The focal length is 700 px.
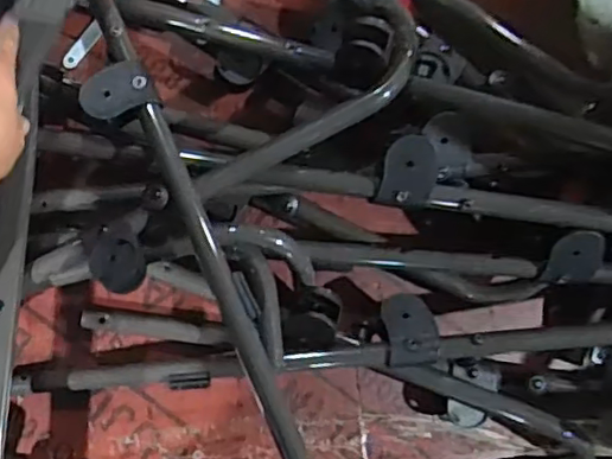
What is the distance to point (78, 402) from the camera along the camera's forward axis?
0.643 metres

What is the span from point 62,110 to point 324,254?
11.52 inches

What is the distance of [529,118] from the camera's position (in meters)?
0.661

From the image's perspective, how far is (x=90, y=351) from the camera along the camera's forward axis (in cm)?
64.7

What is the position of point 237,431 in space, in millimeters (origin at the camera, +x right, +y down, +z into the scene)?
(-71, 200, 685)

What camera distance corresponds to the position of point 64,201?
1.952ft

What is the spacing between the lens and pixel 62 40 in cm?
65.3

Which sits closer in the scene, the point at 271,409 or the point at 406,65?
the point at 271,409

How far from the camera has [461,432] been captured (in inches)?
30.63

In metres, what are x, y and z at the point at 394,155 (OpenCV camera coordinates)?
(0.066, -0.060, 0.618)

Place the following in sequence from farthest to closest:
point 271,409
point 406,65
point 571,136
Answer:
1. point 571,136
2. point 406,65
3. point 271,409

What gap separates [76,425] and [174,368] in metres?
0.120

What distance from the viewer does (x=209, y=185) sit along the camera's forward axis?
23.03 inches

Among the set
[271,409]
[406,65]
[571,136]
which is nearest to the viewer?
[271,409]

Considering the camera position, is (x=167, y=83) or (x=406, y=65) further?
(x=167, y=83)

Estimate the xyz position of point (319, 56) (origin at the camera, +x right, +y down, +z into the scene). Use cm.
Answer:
(0.5, -15.5, 65.6)

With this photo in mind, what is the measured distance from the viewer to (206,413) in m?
0.677

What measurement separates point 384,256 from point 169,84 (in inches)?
10.43

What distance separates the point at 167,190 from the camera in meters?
0.567

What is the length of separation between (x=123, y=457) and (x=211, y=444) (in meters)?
0.087

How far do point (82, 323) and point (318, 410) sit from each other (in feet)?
0.831

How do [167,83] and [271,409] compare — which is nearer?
[271,409]
